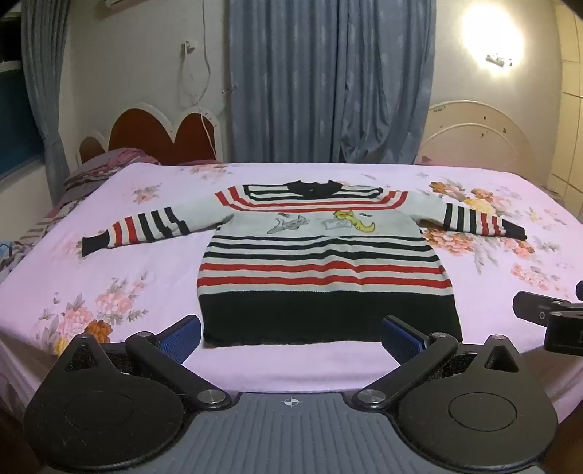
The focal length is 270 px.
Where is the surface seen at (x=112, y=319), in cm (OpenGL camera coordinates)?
(-26.5, -10.1, -32.8)

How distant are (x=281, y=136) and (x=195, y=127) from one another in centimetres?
63.8

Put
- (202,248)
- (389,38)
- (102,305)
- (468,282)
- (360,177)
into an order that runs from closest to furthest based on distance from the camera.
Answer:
(102,305), (468,282), (202,248), (360,177), (389,38)

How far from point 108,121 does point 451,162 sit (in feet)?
9.36

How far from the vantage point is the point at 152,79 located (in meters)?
1.56

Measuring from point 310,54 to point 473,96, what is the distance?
4.453 ft

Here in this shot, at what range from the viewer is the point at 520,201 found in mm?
723

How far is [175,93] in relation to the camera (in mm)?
1649

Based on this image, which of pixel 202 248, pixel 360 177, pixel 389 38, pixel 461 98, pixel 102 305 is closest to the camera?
pixel 102 305

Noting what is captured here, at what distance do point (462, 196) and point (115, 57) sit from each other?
97.51 inches

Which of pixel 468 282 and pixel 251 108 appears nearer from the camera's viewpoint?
pixel 468 282

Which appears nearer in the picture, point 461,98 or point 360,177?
point 360,177

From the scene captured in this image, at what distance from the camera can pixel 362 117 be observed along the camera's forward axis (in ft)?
5.63

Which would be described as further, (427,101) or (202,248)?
(427,101)

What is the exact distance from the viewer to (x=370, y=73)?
153.4 centimetres

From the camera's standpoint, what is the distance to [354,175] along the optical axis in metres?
0.86

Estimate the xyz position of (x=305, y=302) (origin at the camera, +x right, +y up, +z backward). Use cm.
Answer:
(1.5, -7.2, -37.7)

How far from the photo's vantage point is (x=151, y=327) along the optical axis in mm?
326

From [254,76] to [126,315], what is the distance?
175.7 cm

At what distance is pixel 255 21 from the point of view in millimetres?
1331

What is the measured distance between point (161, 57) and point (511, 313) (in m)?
2.35

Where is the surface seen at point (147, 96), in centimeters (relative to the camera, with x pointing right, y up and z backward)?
(-112.0, 118.0, -162.5)

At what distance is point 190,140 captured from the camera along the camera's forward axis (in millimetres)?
1808
